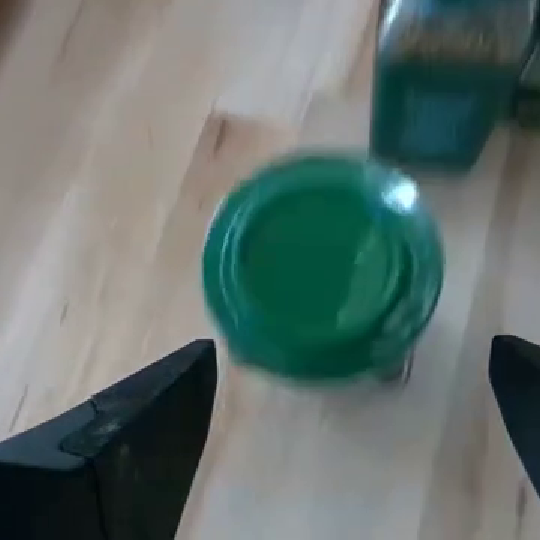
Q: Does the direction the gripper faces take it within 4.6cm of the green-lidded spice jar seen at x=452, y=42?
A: no
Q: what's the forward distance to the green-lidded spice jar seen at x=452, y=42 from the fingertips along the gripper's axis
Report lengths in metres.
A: 0.043m
